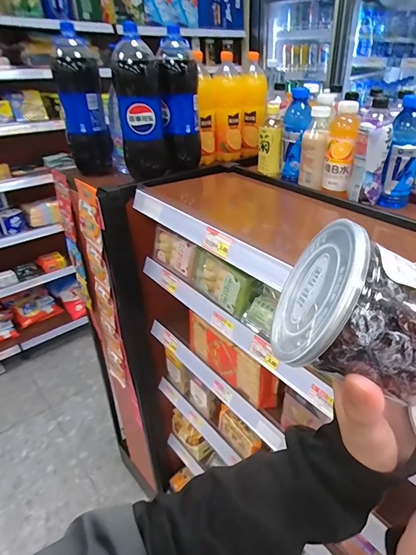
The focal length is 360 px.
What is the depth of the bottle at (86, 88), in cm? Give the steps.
Opposite edges: (64, 20), (98, 175)
True span ≈ 40.8 cm
Apparent span = √((98 - 64)² + (175 - 20)²) = 159 px
Distance = focal length · true span / apparent span = 360 · 40.8 / 159 = 92.4 cm
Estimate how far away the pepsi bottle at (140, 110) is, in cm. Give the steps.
Opposite edges: (128, 21), (148, 179)
True span ≈ 37.1 cm
Apparent span = √((148 - 128)² + (179 - 21)²) = 159 px
Distance = focal length · true span / apparent span = 360 · 37.1 / 159 = 84.0 cm
